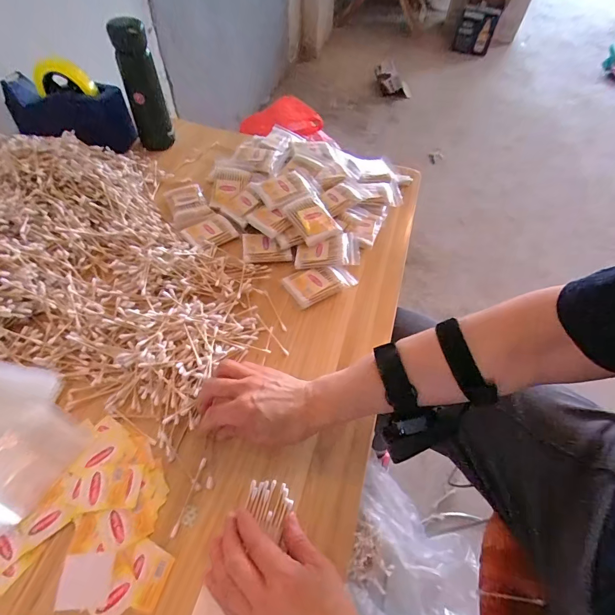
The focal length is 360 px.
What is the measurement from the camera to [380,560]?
0.830 metres

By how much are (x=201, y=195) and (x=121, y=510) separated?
49.4 centimetres

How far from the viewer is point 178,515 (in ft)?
1.194

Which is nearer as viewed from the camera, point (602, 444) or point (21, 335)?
point (602, 444)

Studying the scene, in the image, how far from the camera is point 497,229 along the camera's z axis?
5.098 ft

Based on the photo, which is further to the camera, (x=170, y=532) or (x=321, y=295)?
(x=321, y=295)

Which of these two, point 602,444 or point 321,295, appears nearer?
point 602,444

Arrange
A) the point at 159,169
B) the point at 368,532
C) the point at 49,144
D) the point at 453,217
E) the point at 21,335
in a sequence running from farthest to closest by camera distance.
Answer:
the point at 453,217, the point at 368,532, the point at 159,169, the point at 49,144, the point at 21,335

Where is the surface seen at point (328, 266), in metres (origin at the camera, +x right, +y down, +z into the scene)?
(0.032, -0.064, 0.563)

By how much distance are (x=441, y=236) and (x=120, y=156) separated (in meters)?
1.194

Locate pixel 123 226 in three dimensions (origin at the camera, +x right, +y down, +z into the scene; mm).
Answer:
(-287, -126, 564)

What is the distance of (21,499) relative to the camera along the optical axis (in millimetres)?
355

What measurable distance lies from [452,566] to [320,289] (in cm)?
64.0

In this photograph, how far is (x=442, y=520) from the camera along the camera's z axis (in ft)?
2.944

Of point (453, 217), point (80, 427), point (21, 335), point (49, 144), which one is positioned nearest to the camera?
point (80, 427)

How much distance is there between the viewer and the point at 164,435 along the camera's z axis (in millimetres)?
399

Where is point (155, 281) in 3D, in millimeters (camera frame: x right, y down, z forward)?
(-217, -38, 514)

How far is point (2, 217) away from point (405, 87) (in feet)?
8.234

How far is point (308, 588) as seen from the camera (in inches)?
11.65

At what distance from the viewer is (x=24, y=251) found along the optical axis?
48.5 centimetres

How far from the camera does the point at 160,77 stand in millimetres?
1168

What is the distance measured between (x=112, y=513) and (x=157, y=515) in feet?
0.140

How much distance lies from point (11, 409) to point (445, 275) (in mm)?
1331
